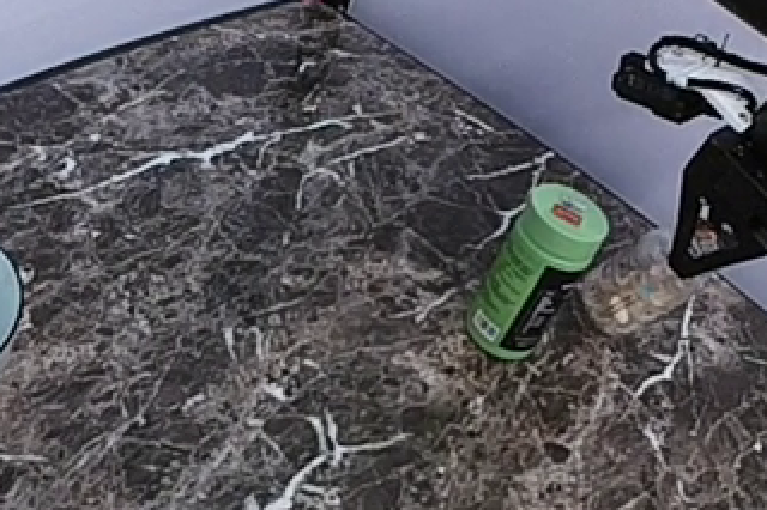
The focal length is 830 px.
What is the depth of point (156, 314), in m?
0.456
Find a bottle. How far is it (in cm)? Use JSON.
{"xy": [559, 231], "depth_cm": 44.4}
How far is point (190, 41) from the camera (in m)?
0.652
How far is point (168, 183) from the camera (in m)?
0.529
